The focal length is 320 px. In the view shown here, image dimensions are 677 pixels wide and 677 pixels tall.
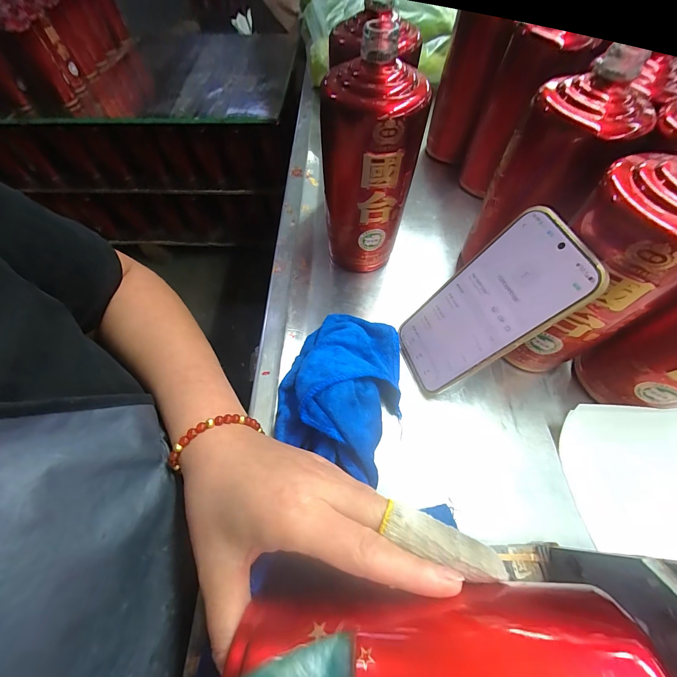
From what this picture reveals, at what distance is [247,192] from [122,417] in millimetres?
881

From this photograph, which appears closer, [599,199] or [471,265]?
[599,199]

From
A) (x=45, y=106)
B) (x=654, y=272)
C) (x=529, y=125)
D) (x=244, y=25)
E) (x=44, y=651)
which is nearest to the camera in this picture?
(x=44, y=651)

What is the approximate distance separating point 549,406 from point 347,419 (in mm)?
192

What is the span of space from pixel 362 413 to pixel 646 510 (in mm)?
223

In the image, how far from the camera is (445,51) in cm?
45.3

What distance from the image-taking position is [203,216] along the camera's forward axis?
1073 mm

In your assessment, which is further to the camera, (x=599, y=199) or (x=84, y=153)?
(x=84, y=153)

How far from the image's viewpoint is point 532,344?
26.9 cm

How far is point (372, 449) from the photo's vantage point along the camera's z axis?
0.779 ft

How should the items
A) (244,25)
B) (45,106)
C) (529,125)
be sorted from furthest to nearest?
(244,25) > (45,106) > (529,125)

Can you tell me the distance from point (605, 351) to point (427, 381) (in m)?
0.150

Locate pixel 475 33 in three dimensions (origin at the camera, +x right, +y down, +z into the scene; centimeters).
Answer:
(16.5, -36.6, 37.8)

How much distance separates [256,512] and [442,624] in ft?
0.318

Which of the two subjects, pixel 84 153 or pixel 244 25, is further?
pixel 244 25

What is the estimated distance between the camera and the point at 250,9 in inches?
38.56

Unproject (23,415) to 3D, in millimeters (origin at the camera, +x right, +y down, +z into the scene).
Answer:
(-140, 34, 140)

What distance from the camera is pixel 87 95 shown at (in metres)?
0.811

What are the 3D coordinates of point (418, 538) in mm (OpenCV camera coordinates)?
(39, 98, 155)

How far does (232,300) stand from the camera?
1268 mm

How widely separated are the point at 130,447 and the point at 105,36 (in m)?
1.189

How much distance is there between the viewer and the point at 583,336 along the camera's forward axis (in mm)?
237

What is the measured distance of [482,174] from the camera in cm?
40.5
